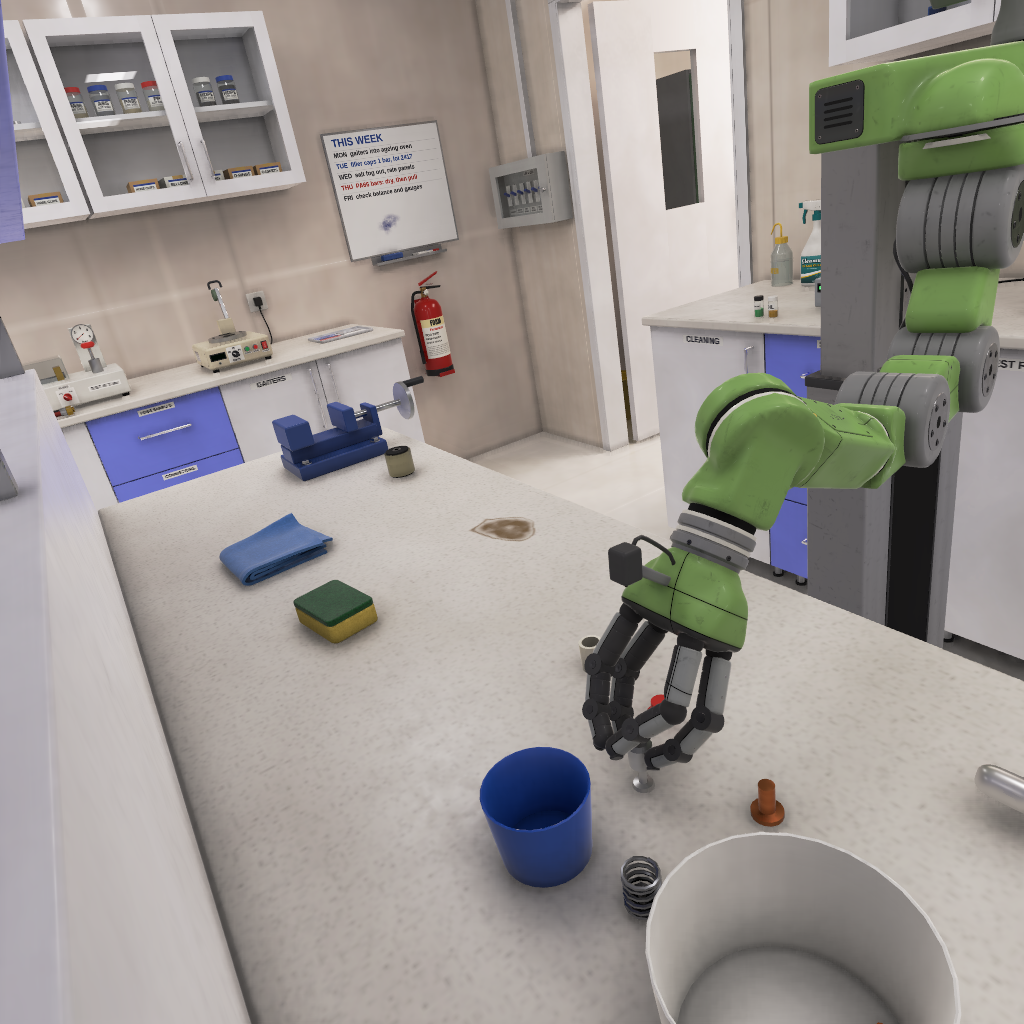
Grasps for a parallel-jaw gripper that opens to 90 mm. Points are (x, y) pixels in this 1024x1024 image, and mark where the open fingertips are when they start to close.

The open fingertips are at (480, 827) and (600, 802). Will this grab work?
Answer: Yes

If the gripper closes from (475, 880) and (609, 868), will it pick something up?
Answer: No

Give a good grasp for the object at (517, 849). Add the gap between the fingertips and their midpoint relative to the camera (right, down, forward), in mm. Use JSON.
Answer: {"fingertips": [[480, 831], [601, 804]], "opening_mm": 90, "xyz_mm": [21, 222, 523]}

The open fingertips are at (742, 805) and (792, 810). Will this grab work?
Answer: Yes

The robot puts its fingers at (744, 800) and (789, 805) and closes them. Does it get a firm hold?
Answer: Yes

